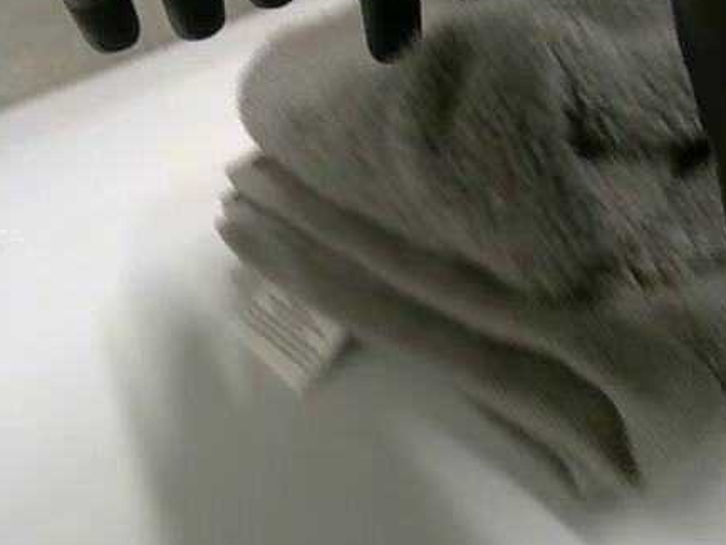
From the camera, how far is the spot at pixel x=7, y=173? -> 0.499 metres
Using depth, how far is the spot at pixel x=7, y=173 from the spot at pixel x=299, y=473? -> 0.362 metres
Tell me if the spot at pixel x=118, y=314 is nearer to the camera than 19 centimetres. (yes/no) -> no
